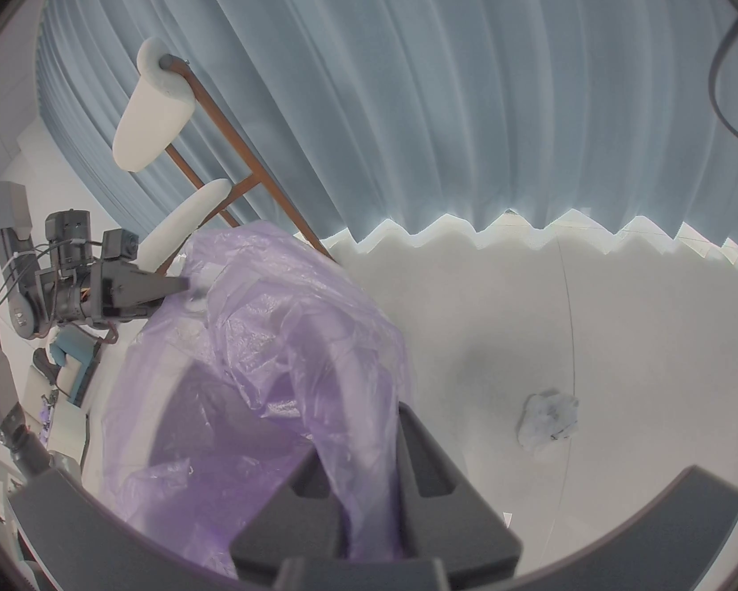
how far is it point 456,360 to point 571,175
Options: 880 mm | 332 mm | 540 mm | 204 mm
540 mm
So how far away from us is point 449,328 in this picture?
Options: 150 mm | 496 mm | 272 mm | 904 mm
496 mm
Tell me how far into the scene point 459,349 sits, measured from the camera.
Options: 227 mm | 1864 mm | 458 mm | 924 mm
458 mm
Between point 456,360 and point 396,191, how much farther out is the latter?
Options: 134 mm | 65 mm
134 mm
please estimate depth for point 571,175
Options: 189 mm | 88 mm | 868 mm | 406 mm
406 mm
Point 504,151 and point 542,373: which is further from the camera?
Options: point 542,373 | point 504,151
point 504,151
